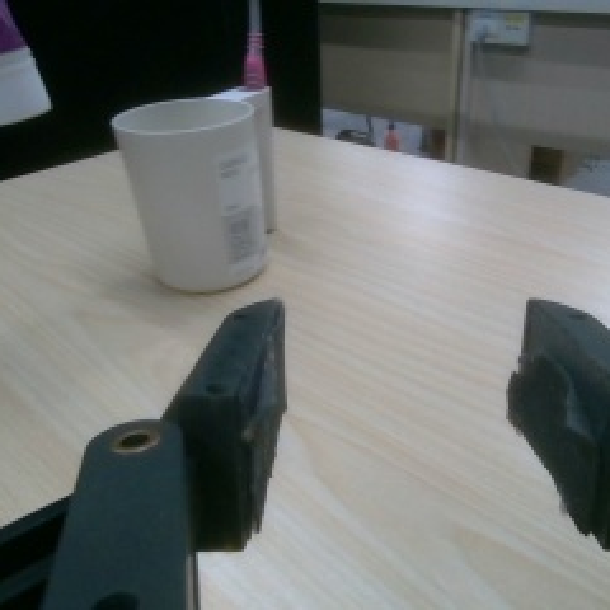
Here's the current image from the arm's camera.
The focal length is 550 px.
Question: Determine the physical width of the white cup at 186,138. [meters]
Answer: Somewhere near 0.069 meters.

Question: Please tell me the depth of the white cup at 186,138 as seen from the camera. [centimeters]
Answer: It's 27.3 centimeters away.

